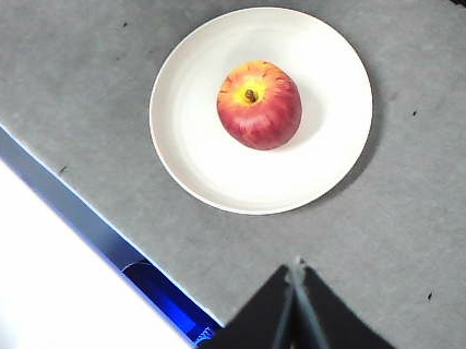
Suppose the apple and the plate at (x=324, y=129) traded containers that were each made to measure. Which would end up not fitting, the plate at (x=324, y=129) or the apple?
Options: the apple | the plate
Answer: the plate
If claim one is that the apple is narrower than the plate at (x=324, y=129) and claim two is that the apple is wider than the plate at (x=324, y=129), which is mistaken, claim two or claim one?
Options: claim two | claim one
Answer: claim two
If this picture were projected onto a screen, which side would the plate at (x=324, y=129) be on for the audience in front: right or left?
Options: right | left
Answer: right
